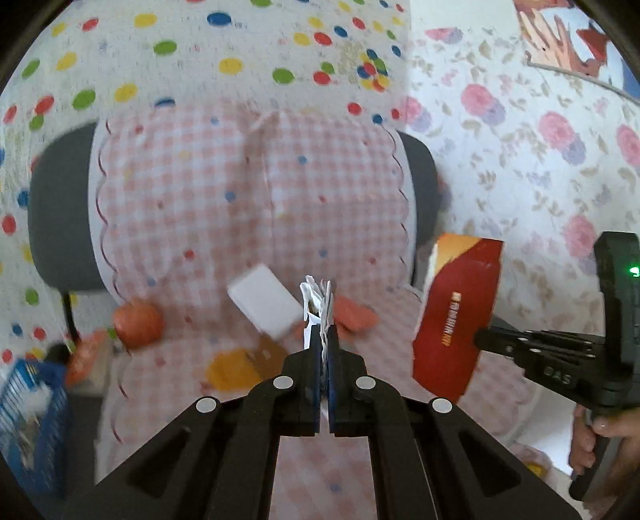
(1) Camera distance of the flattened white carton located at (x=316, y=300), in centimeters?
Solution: 12.3 centimeters
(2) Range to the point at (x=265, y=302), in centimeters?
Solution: 34.3 centimeters
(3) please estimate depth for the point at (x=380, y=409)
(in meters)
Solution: 0.064 meters
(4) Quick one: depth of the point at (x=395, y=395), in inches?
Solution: 2.8 inches
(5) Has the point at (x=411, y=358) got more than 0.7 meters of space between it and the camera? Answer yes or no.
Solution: no
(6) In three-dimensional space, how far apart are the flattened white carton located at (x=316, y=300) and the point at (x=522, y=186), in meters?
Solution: 0.668 meters
